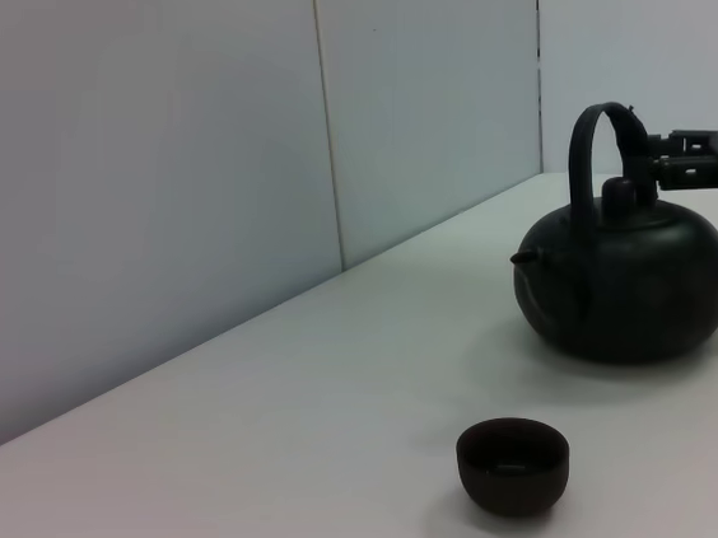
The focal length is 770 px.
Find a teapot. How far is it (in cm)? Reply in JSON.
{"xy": [624, 277], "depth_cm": 45.4}
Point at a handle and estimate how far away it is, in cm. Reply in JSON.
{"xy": [588, 144], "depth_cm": 46.6}
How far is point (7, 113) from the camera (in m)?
0.46
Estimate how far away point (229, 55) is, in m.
0.58
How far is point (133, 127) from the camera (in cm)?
52.4
